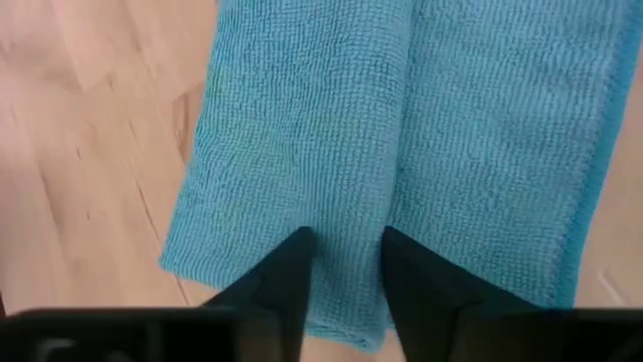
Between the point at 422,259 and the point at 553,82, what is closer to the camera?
the point at 422,259

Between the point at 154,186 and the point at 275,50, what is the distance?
0.304 ft

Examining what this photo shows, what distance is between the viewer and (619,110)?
4.13 inches

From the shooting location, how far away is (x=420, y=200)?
119 millimetres

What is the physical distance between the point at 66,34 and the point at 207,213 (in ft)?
0.490

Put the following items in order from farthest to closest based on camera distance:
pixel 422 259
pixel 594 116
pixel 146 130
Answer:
pixel 146 130 > pixel 594 116 > pixel 422 259

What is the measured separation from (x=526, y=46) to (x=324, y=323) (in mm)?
118

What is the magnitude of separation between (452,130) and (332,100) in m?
0.045

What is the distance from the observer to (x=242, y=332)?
1.70 inches

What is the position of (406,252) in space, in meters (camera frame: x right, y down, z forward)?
(0.023, 0.019, 0.087)

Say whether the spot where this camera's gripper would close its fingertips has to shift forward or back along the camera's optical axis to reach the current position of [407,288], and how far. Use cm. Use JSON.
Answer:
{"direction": "back", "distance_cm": 2.2}

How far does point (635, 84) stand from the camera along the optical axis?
109mm

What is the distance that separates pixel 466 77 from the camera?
11.9cm

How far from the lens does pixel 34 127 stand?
0.621ft

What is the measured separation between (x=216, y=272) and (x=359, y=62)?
96mm

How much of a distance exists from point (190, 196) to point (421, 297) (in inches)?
3.92

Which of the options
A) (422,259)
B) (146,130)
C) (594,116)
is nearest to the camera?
(422,259)

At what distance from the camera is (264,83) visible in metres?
0.127

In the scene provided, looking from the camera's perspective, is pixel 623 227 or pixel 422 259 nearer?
pixel 422 259

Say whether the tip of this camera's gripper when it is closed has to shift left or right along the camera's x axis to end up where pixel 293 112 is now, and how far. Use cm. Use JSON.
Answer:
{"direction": "left", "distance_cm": 2.0}

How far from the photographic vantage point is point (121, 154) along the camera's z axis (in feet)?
0.557

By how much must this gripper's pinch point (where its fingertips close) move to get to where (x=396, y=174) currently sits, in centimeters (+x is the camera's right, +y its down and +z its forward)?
(1.8, -2.2, 1.2)

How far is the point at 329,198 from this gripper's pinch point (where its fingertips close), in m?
0.015

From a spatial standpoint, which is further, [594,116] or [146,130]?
[146,130]

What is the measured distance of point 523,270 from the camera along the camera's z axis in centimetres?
10.9

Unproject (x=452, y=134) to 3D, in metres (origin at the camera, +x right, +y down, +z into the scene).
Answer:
(0.048, -0.018, 0.118)

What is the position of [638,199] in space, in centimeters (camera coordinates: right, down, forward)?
(10.8, 0.6, 10.9)
